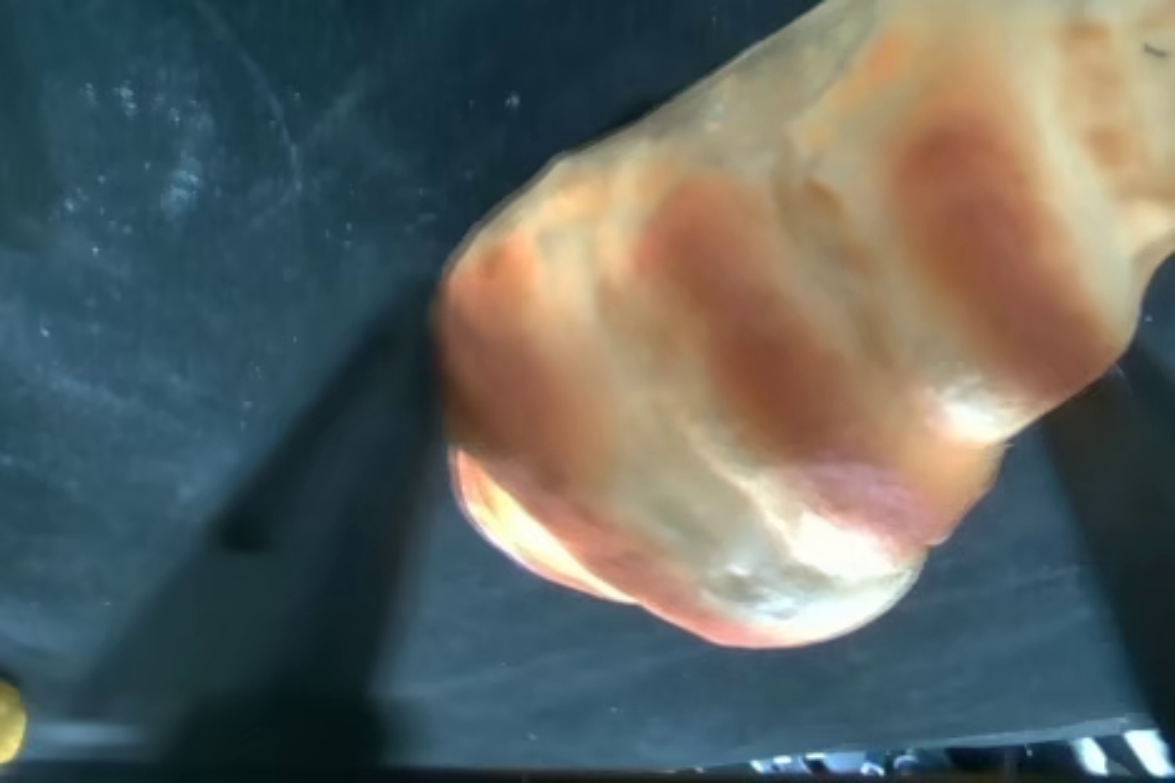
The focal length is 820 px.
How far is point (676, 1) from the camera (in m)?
0.089
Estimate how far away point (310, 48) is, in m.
0.098
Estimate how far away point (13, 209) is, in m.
0.124
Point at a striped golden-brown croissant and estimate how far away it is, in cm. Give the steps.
Location: (792, 292)
Edges: (765, 43), (1109, 362)
Apparent size = √((1109 - 765)² + (362 - 43)²) = 469 px
Actual size ≈ 4.9 cm
Depth = focal length · actual size / apparent size = 820 · 4.9 / 469 = 8.6 cm
